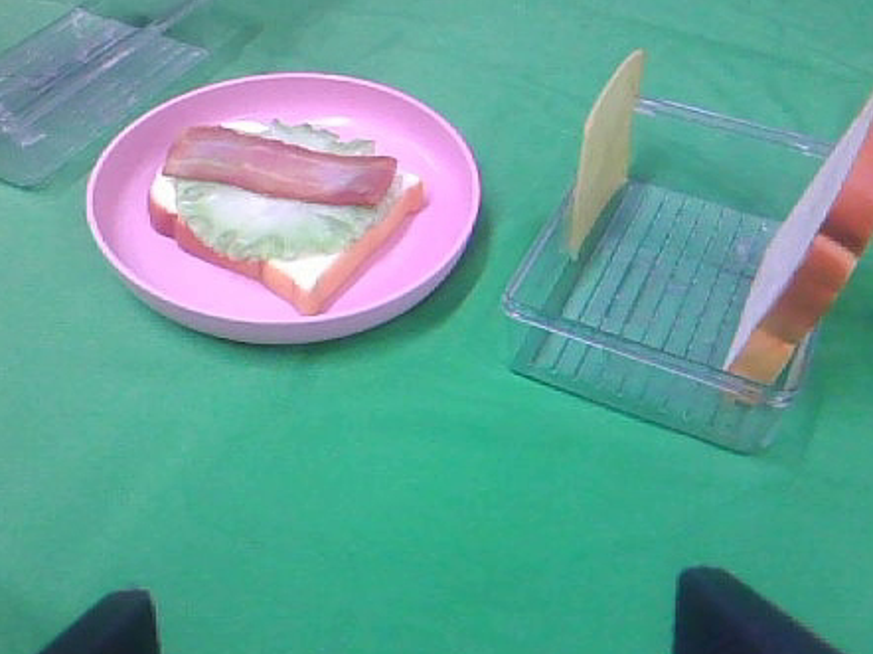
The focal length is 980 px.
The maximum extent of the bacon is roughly 12.0 cm.
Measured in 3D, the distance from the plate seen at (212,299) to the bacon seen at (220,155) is 8.6 cm.
